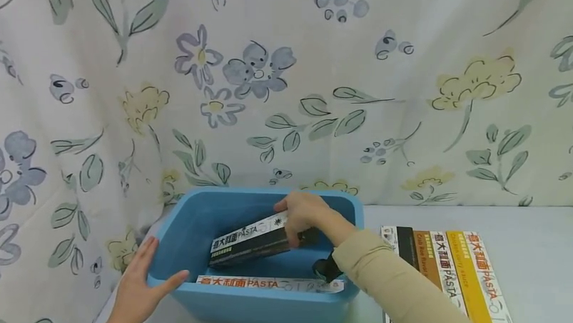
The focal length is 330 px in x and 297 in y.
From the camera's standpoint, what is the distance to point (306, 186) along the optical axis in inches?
30.32

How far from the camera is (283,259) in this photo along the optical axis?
2.136 feet

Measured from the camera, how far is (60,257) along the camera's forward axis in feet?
1.682

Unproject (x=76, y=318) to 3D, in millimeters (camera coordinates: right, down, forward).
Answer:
(-355, 296, 571)

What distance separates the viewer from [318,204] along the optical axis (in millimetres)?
454

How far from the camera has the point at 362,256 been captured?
368 millimetres

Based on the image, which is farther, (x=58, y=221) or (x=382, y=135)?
(x=382, y=135)

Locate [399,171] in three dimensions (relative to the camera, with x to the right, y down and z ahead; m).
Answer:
(0.241, 0.023, 0.700)

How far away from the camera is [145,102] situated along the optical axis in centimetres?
58.8

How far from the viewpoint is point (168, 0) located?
0.501m

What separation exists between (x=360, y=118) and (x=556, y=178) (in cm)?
45.9

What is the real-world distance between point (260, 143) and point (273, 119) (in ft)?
0.233

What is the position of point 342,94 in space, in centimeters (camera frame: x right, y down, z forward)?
(9.8, -12.8, 58.2)

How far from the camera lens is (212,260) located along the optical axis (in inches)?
26.30

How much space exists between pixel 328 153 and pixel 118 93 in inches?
16.33

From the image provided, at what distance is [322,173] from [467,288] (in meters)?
0.362

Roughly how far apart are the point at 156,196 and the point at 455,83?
0.674 metres

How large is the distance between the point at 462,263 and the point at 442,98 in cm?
34.1

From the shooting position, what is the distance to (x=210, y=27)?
510 millimetres
